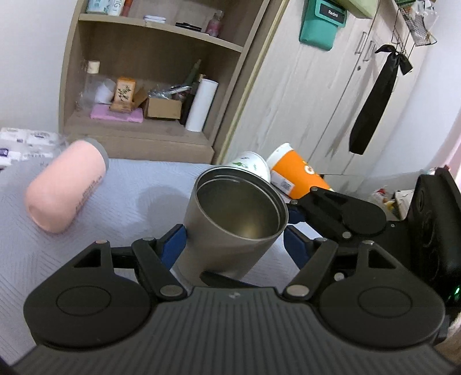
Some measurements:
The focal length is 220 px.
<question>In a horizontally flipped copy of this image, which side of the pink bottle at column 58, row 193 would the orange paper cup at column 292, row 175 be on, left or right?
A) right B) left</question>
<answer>B</answer>
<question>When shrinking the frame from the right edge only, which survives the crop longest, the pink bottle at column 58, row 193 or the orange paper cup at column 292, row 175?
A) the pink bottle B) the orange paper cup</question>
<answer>A</answer>
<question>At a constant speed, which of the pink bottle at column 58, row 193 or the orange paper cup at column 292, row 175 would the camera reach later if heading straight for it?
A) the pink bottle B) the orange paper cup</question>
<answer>B</answer>
